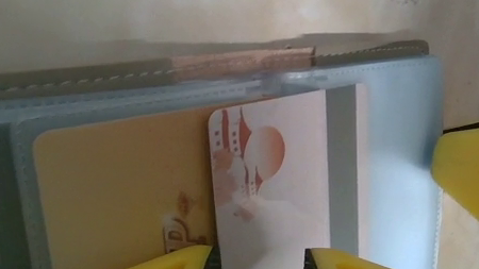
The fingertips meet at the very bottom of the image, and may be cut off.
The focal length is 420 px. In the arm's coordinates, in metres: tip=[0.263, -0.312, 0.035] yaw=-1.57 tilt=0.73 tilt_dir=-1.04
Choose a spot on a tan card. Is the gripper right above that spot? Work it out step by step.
Tan card: pixel (117, 196)
Going straight down, the gripper lands at: (244, 255)
Gap right in the image ≈ -0.029 m
Gap up in the image ≈ 0.019 m
Image right, in the arm's axes = (cos(yaw), sin(yaw)) = (cos(-1.57), sin(-1.57)) = (0.001, -1.000)
Image up, in the arm's axes = (-sin(yaw), cos(yaw)) = (1.000, 0.001)
Move = gap right · image right + gap up · image up = -0.029 · (0.001, -1.000) + 0.019 · (1.000, 0.001) = (0.019, 0.029) m
Target = tip + move = (0.263, -0.312) + (0.019, 0.029) = (0.282, -0.283) m
Distance to move = √(0.019² + 0.029²) = 0.035 m
Lined up (within 0.02 m)? 0.035 ≥ 0.02, so no
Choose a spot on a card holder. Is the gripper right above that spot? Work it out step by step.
Card holder: pixel (399, 164)
Going straight down, the gripper lands at: (244, 255)
Gap right in the image ≈ 0.060 m
Gap up in the image ≈ 0.014 m
Image right, in the arm's axes = (cos(yaw), sin(yaw)) = (cos(-1.57), sin(-1.57)) = (0.001, -1.000)
Image up, in the arm's axes = (-sin(yaw), cos(yaw)) = (1.000, 0.001)
Move = gap right · image right + gap up · image up = 0.060 · (0.001, -1.000) + 0.014 · (1.000, 0.001) = (0.014, -0.060) m
Target = tip + move = (0.263, -0.312) + (0.014, -0.060) = (0.277, -0.372) m
Distance to move = √(0.014² + (-0.060)²) = 0.062 m
Lined up (within 0.02 m)? 0.062 ≥ 0.02, so no
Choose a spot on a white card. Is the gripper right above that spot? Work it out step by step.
White card: pixel (271, 185)
Going straight down, the gripper lands at: (244, 255)
Gap right in the image ≈ 0.007 m
Gap up in the image ≈ 0.016 m
Image right, in the arm's axes = (cos(yaw), sin(yaw)) = (cos(-1.57), sin(-1.57)) = (0.001, -1.000)
Image up, in the arm's axes = (-sin(yaw), cos(yaw)) = (1.000, 0.001)
Move = gap right · image right + gap up · image up = 0.007 · (0.001, -1.000) + 0.016 · (1.000, 0.001) = (0.016, -0.007) m
Target = tip + move = (0.263, -0.312) + (0.016, -0.007) = (0.279, -0.319) m
Distance to move = √(0.016² + (-0.007)²) = 0.017 m
Lined up (within 0.02 m)? 0.017 < 0.02, so yes
